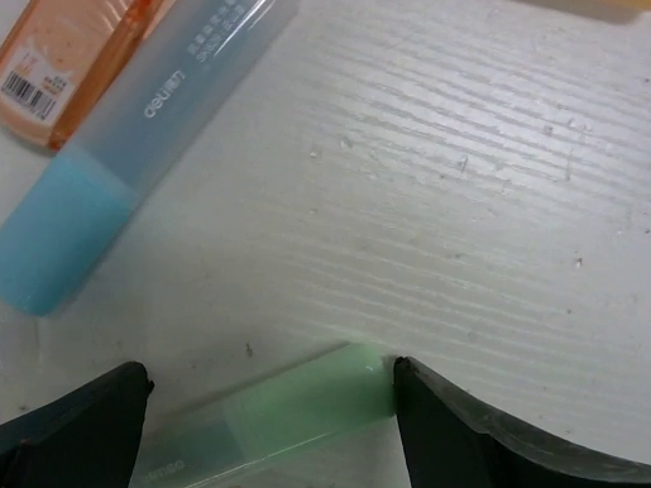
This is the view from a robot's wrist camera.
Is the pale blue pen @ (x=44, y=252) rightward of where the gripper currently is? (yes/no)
no

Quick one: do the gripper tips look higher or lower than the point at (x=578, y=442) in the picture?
higher

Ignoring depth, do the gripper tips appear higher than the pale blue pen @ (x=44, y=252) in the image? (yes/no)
no

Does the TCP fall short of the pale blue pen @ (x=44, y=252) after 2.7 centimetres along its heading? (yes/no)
no

